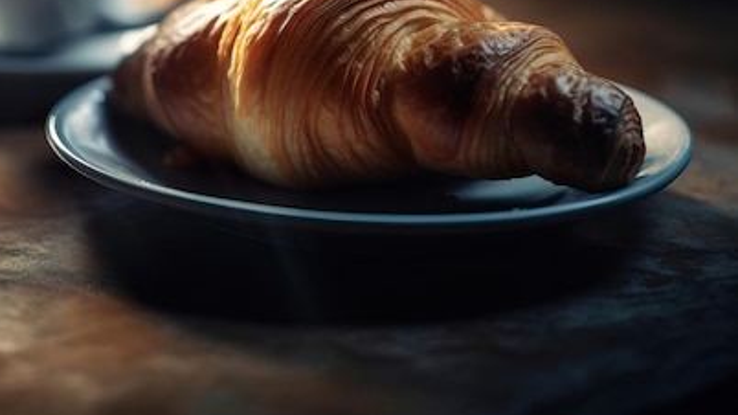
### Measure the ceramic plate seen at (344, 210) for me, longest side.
around 16.7 cm

